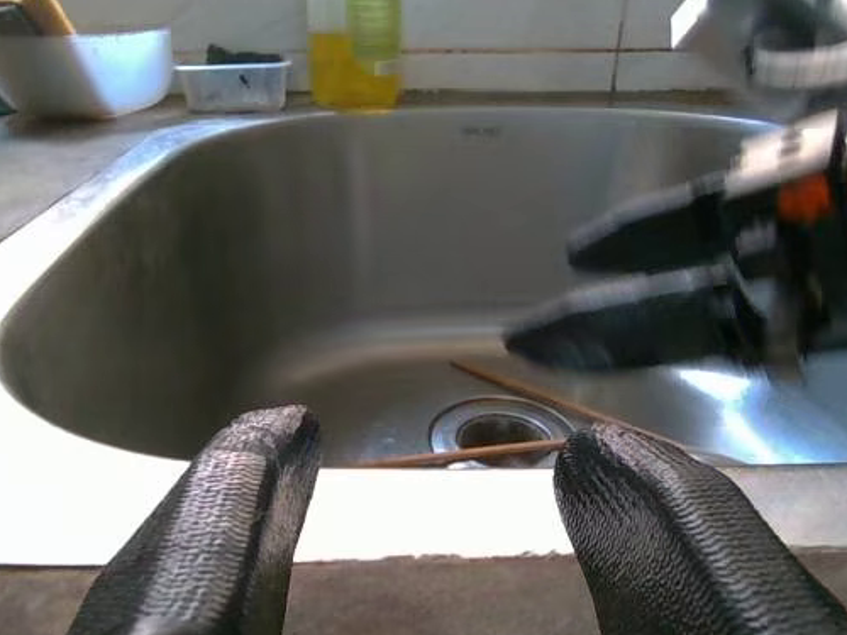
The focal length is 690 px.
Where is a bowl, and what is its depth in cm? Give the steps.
Location: (80, 75)
Opposite edges: (73, 36), (75, 118)
Apparent size = sqrt((75 - 73)**2 + (118 - 36)**2) = 82 px
True size ~ 5.1 cm
Depth = focal length * true size / apparent size = 690 * 5.1 / 82 = 42.9 cm
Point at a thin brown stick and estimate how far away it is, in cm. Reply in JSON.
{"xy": [483, 452], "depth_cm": 47.7}
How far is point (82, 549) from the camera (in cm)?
11.8
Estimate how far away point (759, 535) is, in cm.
6.6
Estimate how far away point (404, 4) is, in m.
0.533
